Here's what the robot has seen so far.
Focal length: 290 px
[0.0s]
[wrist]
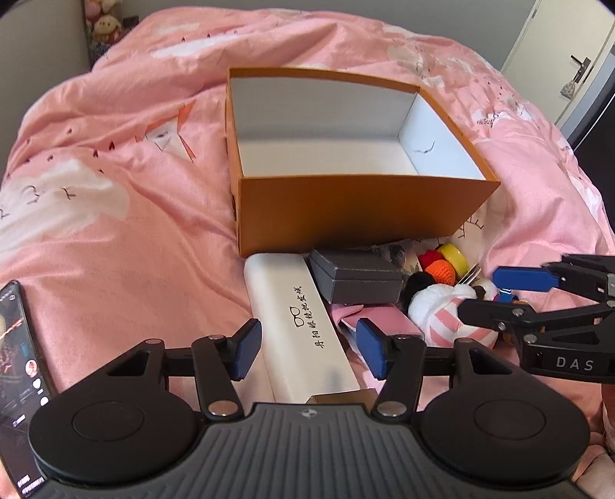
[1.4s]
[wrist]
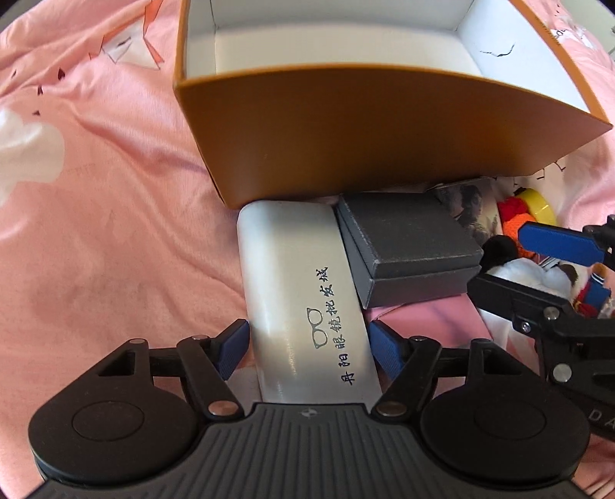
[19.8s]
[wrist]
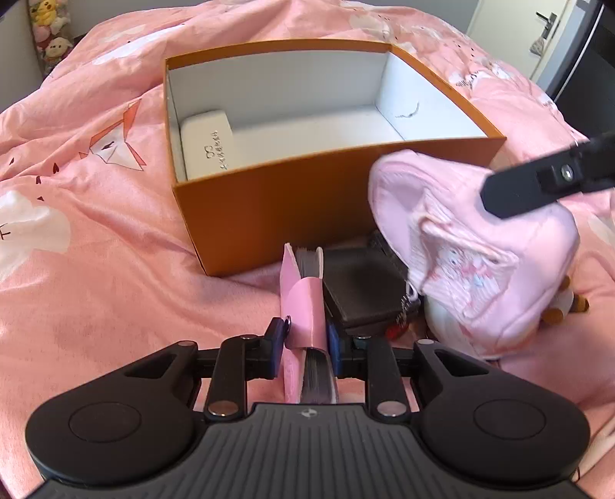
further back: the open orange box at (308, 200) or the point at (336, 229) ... point at (336, 229)
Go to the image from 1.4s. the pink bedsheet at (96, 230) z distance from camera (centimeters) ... 12.9
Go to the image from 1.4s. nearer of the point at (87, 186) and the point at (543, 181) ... point at (87, 186)
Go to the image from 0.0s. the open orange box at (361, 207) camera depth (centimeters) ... 26.6
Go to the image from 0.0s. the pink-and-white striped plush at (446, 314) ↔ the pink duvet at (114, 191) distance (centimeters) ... 35.2
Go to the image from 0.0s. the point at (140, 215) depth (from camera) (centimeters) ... 26.4
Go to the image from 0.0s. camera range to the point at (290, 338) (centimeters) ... 22.5
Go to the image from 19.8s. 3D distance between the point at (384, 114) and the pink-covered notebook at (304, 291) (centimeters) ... 36.2
